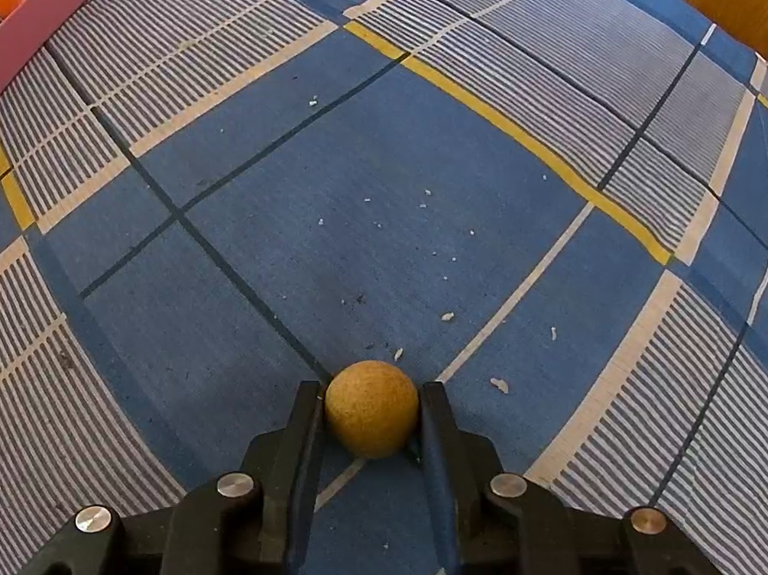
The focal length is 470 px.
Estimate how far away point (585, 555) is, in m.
0.063
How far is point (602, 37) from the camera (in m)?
0.197
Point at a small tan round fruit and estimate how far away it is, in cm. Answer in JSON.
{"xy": [373, 397], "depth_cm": 10.8}
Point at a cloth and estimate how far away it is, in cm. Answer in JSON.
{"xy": [356, 111], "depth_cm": 16.8}
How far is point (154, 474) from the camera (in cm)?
11.0
